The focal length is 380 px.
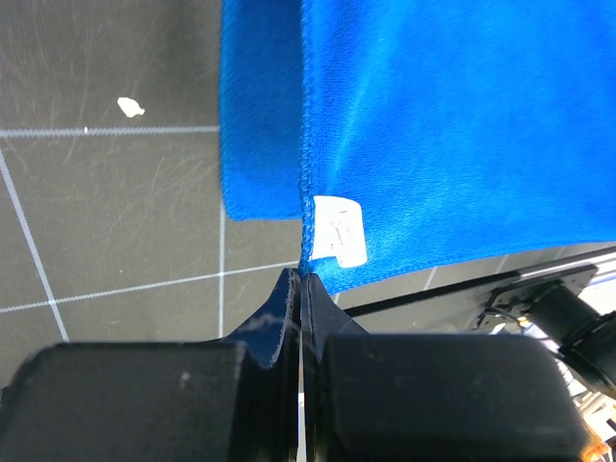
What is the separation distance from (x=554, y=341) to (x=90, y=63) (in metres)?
0.542

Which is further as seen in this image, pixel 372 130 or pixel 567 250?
pixel 567 250

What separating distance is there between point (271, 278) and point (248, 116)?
133 mm

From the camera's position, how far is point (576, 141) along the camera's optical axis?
210 millimetres

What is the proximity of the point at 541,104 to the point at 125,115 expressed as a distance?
214 mm

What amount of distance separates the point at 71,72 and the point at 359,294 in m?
0.272

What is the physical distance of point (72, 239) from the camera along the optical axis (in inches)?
8.30

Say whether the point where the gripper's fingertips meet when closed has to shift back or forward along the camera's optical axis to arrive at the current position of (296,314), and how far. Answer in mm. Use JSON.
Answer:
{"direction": "back", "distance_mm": 52}

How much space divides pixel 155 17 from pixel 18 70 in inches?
2.39

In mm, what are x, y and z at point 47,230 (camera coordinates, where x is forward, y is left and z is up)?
(202, 141, 1)

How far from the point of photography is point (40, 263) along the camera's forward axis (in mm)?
212

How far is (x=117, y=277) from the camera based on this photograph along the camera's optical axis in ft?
0.781

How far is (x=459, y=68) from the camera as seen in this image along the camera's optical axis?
0.577 feet

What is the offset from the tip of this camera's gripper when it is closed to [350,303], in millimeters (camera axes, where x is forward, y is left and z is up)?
(207, -43, -48)

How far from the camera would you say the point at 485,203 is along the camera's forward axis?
194 millimetres

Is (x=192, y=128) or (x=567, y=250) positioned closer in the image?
(x=192, y=128)

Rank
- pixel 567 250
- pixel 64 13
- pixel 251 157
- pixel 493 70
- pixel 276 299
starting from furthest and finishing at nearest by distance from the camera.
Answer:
pixel 567 250 → pixel 251 157 → pixel 493 70 → pixel 64 13 → pixel 276 299

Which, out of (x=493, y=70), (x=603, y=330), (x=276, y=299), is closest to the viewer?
(x=276, y=299)

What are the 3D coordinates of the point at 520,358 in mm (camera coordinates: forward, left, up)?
(33, -19, -11)

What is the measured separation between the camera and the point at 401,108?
16.6 cm

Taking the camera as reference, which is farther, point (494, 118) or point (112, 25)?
point (494, 118)

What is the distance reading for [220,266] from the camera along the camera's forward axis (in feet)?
0.871

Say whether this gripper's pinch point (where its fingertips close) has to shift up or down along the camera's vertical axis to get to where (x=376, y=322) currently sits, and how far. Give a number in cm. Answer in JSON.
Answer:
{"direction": "down", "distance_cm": 7.4}

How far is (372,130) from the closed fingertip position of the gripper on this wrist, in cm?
7.0

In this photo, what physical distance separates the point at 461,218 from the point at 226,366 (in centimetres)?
17.9

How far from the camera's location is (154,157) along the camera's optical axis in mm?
201

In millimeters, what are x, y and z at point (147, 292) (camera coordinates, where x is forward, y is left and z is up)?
(254, 109, -40)
